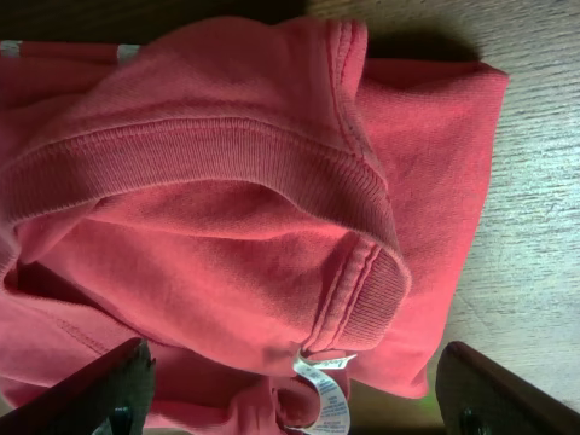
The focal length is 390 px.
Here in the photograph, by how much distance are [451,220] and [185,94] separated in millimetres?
99

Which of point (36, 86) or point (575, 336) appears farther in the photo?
point (575, 336)

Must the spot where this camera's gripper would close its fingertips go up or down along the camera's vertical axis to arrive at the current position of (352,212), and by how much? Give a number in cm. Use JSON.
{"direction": "up", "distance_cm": 3.6}

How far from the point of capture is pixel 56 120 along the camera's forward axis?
0.368ft

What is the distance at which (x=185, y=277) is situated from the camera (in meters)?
0.144

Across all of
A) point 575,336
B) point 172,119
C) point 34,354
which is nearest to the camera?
point 172,119

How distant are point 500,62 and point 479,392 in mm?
110

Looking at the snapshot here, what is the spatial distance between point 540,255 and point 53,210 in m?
0.193

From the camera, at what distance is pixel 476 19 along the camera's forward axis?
12.5cm

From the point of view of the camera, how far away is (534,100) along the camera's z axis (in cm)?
13.7

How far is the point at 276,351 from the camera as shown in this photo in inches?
6.41

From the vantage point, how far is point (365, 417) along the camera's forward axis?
10.42 inches

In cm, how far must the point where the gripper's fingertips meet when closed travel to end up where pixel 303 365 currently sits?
7.0

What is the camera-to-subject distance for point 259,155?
105mm

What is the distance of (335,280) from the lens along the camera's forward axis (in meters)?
0.134

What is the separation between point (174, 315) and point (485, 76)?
0.456ft

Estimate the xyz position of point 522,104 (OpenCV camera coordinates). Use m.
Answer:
(0.084, -0.041, 0.139)

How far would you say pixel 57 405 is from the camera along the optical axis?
6.1 cm

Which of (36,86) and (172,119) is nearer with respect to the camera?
(172,119)

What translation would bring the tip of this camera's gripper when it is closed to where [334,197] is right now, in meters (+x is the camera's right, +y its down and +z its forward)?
(0.011, -0.040, 0.011)

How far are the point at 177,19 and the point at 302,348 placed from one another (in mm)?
128

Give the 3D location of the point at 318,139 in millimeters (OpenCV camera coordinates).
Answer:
(8, -20, 103)

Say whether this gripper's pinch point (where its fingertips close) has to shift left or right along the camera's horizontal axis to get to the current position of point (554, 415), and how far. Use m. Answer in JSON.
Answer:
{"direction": "right", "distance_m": 0.039}

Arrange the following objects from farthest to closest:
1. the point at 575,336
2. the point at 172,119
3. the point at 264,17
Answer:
1. the point at 575,336
2. the point at 264,17
3. the point at 172,119

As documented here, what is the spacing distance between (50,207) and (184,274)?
0.162ft

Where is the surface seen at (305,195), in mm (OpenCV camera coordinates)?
(4, -6, 106)
